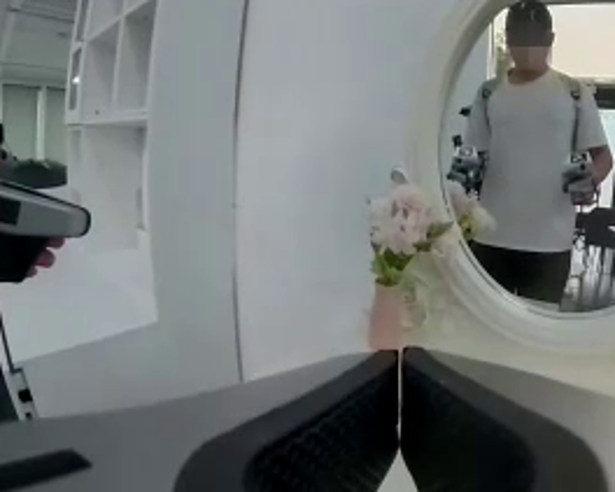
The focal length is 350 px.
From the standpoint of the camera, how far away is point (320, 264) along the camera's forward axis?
840mm

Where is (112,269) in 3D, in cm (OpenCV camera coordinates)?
(-69.6, 9.6, 126.7)

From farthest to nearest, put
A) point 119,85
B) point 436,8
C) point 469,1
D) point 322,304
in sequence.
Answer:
point 119,85, point 322,304, point 436,8, point 469,1

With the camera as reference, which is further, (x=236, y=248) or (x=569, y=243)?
(x=236, y=248)

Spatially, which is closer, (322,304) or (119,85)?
(322,304)

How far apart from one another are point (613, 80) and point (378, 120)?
43.1 cm

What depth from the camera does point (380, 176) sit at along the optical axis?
0.675 meters

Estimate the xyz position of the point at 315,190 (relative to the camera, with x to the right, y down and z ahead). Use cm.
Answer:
(1.6, -12.6, 80.6)

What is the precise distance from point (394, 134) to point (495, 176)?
0.700 ft

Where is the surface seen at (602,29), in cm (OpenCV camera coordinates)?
(42.8, -31.9, 34.3)

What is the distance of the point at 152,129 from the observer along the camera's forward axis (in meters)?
0.818

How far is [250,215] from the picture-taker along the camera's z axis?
3.263 feet

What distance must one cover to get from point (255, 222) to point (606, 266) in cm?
82.4

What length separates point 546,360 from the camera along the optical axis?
48.4cm

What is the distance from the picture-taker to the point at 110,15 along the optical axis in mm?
1182

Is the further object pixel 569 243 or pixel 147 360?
pixel 147 360

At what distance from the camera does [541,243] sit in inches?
19.05

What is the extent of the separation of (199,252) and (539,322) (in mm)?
829

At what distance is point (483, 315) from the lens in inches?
21.30

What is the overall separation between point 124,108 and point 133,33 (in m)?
0.222

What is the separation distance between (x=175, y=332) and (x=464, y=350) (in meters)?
0.743

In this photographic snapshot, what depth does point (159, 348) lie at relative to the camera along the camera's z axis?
956 millimetres

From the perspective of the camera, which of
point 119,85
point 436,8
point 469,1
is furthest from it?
point 119,85
